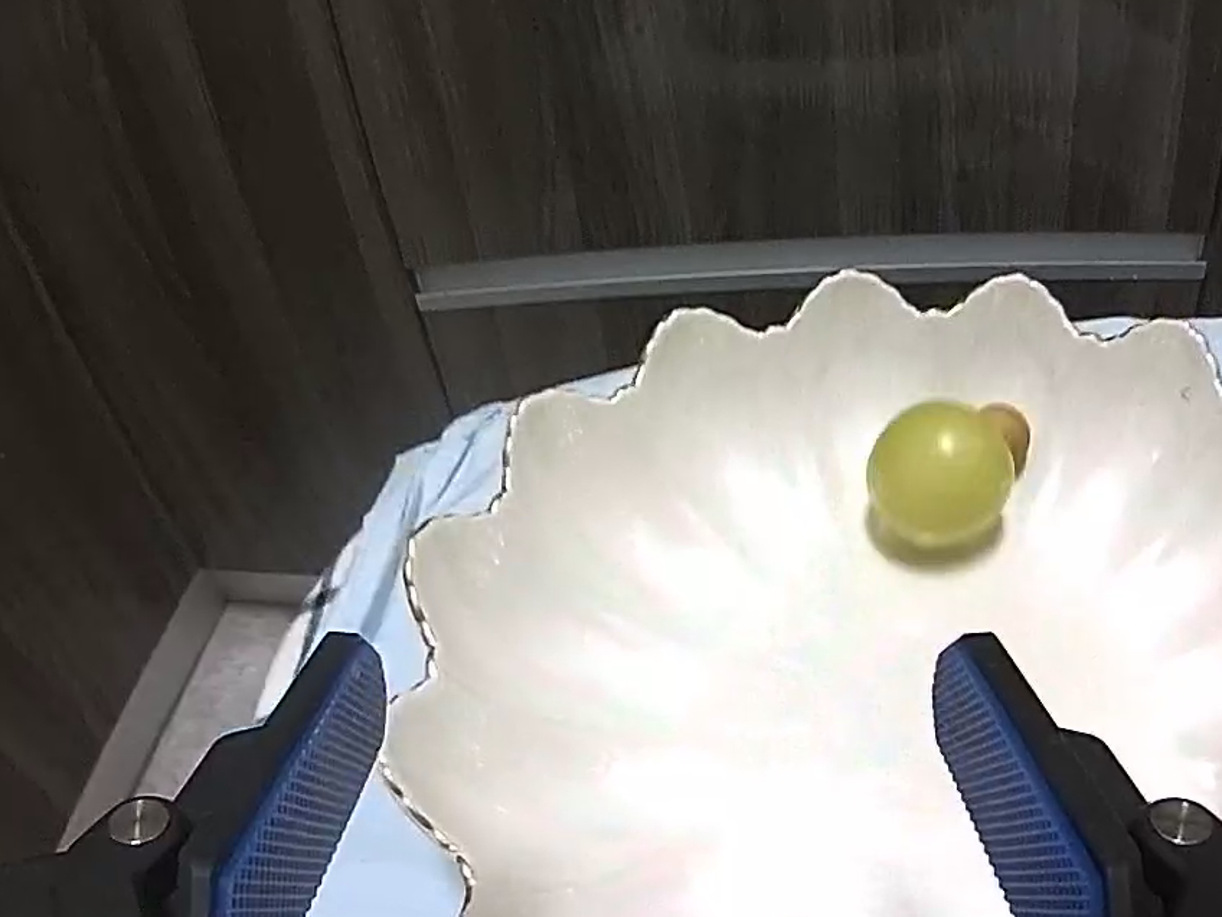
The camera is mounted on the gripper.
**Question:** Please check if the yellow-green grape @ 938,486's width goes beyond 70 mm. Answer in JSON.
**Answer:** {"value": false}

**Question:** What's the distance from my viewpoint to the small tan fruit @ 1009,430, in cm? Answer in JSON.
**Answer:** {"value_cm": 28.1}

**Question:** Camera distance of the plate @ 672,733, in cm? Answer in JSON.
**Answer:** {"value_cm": 25.0}

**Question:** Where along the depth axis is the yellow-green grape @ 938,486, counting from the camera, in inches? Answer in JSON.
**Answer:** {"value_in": 10.4}

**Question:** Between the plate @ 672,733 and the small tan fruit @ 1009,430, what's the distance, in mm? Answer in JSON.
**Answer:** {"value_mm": 147}

